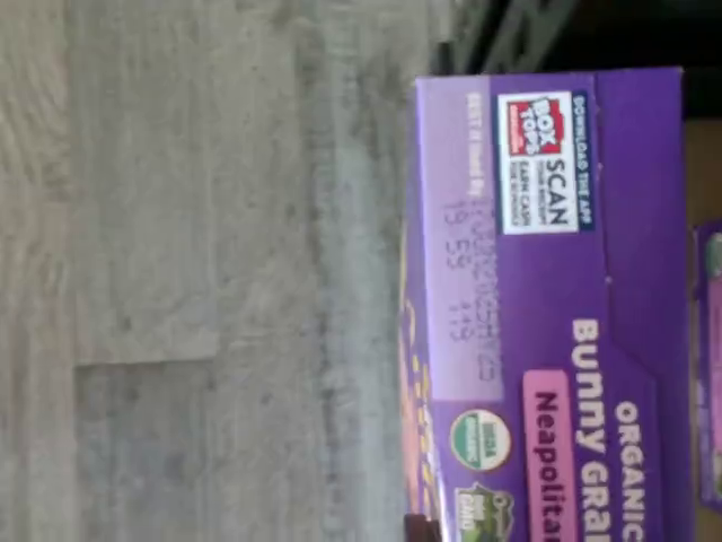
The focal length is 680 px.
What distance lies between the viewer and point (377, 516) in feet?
1.326

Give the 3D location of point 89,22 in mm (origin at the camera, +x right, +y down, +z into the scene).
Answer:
(-174, -162, 424)

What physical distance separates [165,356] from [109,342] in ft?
0.111

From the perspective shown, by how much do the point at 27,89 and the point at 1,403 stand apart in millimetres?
190

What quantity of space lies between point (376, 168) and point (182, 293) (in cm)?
14.1

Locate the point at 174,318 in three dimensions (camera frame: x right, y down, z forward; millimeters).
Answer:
(-118, 21, 410)

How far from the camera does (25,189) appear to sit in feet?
1.364

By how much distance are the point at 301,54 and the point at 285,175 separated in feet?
0.252

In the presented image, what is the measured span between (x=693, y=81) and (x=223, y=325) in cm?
28.0

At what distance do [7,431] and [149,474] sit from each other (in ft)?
0.287

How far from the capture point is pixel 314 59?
42.6cm

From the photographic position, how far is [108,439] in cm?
40.4

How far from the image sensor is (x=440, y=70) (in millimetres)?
417

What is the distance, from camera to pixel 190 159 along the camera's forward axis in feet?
1.374

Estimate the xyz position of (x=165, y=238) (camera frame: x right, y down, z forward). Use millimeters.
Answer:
(-125, -27, 414)

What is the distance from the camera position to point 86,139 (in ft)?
1.373

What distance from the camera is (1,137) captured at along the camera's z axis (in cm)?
41.8

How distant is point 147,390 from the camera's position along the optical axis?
40.6cm
